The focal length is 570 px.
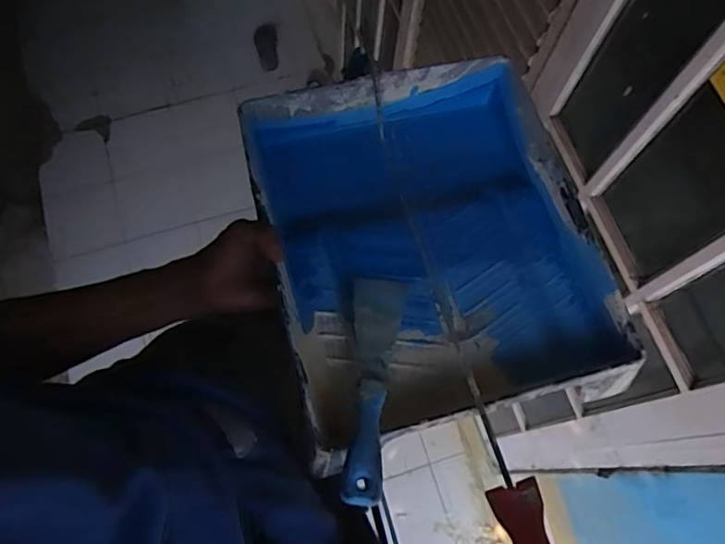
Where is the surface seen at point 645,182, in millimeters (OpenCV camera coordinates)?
(574, -181, 1151)

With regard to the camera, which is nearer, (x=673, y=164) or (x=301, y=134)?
(x=301, y=134)

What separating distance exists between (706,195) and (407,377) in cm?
89.2

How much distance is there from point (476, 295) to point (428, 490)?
1.942m

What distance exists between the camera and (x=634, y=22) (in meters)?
0.756

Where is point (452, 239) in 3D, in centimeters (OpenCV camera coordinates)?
(8.9, -3.2, 55.8)

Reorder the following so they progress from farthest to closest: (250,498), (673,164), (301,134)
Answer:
(673,164) > (301,134) > (250,498)

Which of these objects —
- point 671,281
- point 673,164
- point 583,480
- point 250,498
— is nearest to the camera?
point 250,498

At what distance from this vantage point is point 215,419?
466 millimetres

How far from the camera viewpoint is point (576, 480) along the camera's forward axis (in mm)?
1318

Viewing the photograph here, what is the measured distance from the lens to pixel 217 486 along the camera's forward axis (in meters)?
0.408

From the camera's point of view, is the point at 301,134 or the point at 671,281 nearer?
the point at 301,134

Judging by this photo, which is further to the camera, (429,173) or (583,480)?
(583,480)

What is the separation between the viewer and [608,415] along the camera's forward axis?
110.4 centimetres

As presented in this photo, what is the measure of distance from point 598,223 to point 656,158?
273 mm

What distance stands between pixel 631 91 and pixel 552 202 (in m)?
0.345

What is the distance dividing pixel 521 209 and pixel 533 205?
0.044 feet

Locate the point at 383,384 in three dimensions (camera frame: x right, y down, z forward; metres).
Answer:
(0.017, 0.092, 0.466)

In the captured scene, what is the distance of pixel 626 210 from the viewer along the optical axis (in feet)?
3.967

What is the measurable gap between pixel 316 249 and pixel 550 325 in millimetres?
230

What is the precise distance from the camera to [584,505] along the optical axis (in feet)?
4.183

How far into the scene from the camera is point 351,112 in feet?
1.978

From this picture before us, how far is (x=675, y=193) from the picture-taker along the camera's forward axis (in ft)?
3.688
